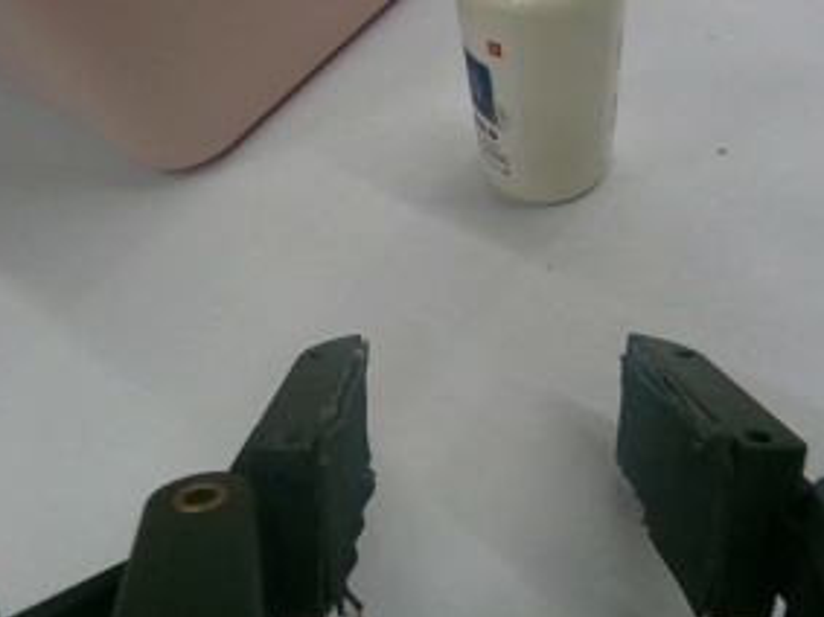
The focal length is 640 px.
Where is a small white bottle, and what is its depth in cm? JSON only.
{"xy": [543, 45], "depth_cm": 11.1}
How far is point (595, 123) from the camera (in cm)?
13.1
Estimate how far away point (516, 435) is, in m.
0.125
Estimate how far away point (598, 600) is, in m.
0.109
